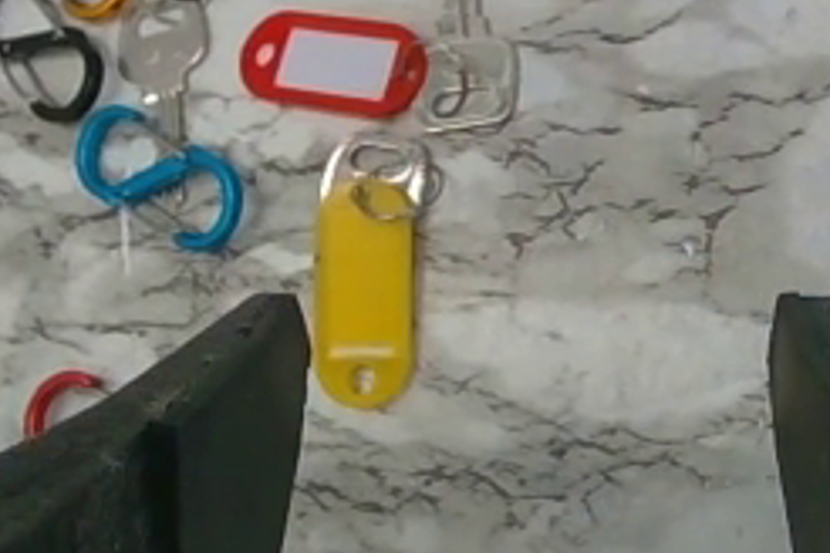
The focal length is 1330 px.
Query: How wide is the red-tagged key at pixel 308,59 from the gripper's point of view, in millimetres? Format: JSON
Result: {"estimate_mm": 21}
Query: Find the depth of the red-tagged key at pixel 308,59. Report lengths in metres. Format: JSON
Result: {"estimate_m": 0.303}
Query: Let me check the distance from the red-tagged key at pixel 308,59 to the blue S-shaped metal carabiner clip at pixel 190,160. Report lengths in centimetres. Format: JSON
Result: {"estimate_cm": 3.5}
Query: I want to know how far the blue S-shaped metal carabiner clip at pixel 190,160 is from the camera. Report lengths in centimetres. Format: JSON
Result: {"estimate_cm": 30.1}
